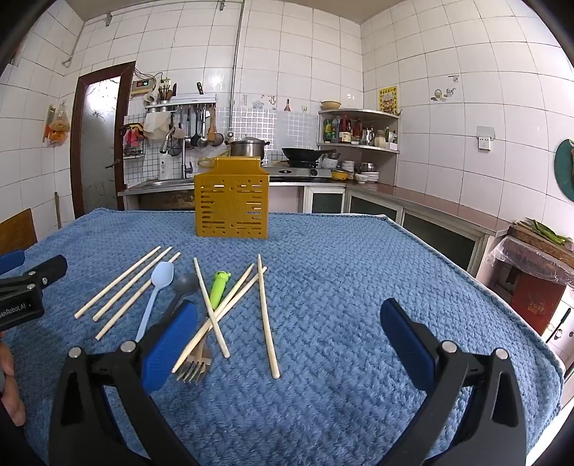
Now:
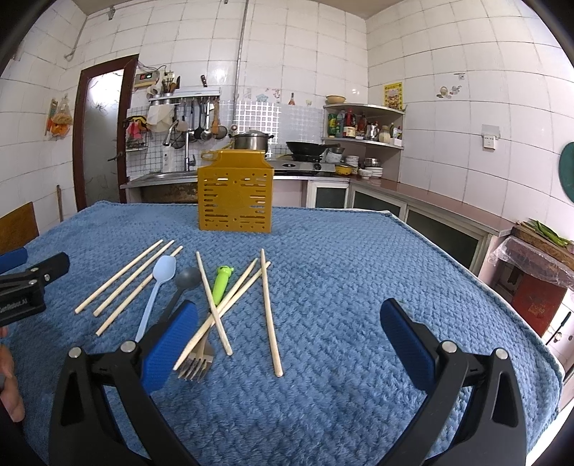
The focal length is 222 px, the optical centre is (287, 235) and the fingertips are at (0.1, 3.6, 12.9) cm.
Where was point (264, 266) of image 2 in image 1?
[261, 271]
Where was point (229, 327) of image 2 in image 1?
[226, 330]
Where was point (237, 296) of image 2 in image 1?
[234, 301]
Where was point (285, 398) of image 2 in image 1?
[283, 399]
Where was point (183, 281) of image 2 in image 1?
[181, 287]
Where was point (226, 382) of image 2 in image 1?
[224, 384]
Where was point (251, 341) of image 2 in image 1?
[248, 344]
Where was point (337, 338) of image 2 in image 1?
[333, 340]
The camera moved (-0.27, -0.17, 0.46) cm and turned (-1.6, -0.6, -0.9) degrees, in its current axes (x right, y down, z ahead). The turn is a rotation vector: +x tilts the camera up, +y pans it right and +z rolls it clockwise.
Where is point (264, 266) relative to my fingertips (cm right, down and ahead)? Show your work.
Match in image 1: (261, 271)
Lens distortion: small
With the camera's turn undone = (261, 271) rotated by (1.6, 0.6, 0.9) degrees = (263, 264)
Parallax in y = 264 - 266 = -2 px, too small to triangulate
Estimated depth ≈ 30.7 cm
Right of the camera = (x - centre x) × depth / focal length = (264 - 287) × 30.7 / 222 = -3.2 cm
Down from the camera = (y - centre y) × depth / focal length = (266 - 235) × 30.7 / 222 = 4.3 cm
Offset = (right, down, depth) - fingertips = (-3.2, 4.3, 30.7) - (0.1, 3.6, 12.9) = (-3.3, 0.7, 17.8) cm
Would the fingertips close on that exact spot? no
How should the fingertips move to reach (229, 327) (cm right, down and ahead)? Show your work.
Match in image 1: (226, 330)
Lens distortion: small
With the camera's turn undone = (226, 330) rotated by (1.6, 0.6, 0.9) degrees = (228, 322)
Parallax in y = 322 - 327 = -5 px, too small to triangulate
Estimated depth ≈ 20.8 cm
Right of the camera ≈ -5.9 cm
Down from the camera ≈ 9.4 cm
Offset = (right, down, depth) - fingertips = (-5.9, 9.4, 20.8) - (0.1, 3.6, 12.9) = (-6.0, 5.8, 7.9) cm
Would the fingertips close on that exact spot? no
